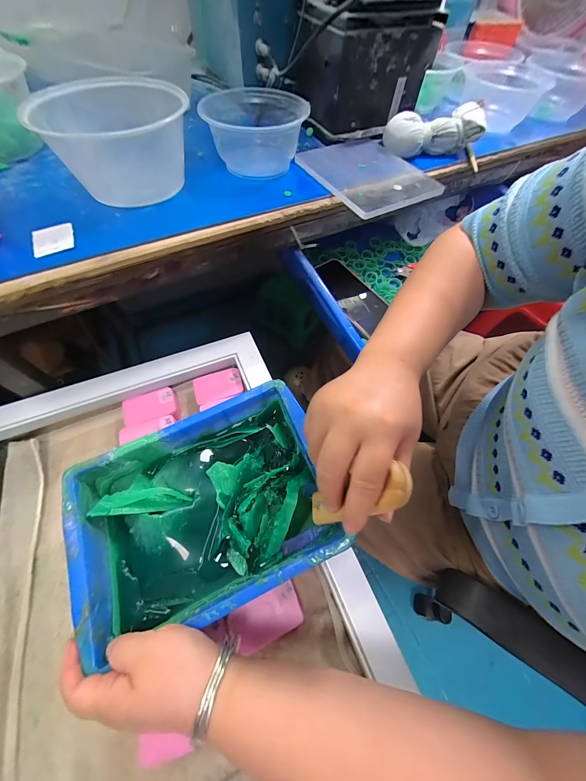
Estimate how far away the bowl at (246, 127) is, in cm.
38.4
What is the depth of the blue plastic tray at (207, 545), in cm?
28.3
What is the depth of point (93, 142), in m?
0.298
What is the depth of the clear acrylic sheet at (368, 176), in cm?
38.6
